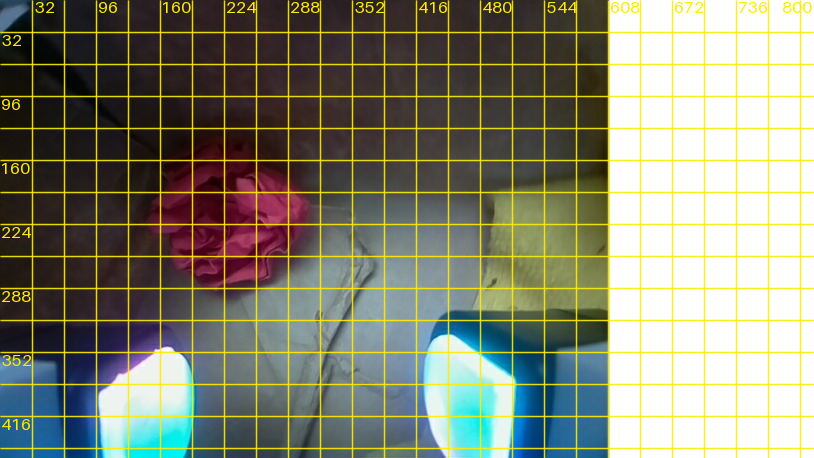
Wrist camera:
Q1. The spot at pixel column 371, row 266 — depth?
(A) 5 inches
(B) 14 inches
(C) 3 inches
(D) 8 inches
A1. A

